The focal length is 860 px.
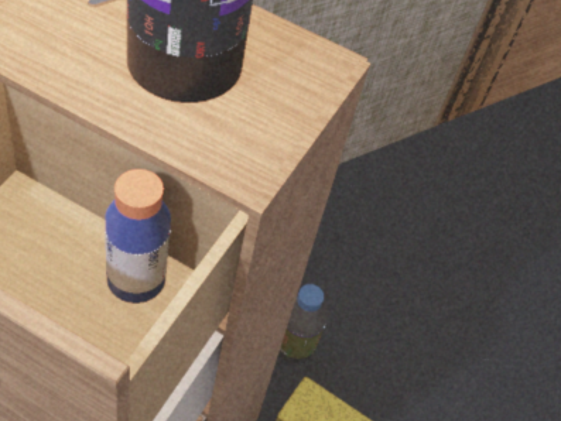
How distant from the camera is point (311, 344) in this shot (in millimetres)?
1074

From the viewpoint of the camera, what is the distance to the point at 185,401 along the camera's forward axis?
63.9cm

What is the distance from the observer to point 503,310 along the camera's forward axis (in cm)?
120.9

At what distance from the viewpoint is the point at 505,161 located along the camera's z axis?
1.377 meters

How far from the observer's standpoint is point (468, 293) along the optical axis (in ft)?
3.992

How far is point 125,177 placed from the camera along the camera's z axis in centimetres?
54.1

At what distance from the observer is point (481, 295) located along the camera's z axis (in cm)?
121.7

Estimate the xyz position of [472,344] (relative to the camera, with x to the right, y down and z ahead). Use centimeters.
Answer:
(25.8, 17.9, 116.9)

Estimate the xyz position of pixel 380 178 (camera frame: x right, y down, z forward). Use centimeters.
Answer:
(15.4, -4.9, 131.8)

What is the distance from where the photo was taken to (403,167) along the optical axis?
133.8 cm

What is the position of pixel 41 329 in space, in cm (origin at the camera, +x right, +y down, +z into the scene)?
(-12.3, 6.1, 43.9)

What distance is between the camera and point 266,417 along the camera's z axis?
41.83 inches
